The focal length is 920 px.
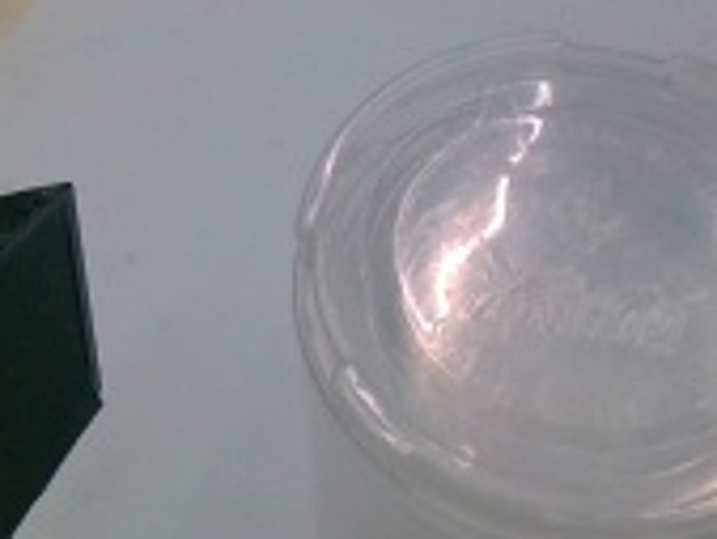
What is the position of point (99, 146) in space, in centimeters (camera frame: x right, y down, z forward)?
(-9.0, -4.4, 33.0)

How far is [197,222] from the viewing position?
0.309m

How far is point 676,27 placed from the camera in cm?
34.8

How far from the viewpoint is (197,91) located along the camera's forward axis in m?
0.342

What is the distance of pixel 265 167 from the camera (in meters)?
0.320

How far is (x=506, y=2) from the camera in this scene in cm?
36.1

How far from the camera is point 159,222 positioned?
31.0cm

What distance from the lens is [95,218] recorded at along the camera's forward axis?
313mm

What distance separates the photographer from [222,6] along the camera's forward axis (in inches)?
14.46

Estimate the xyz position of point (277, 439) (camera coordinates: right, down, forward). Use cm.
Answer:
(-2.2, 4.7, 26.6)

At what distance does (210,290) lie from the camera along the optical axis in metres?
0.294
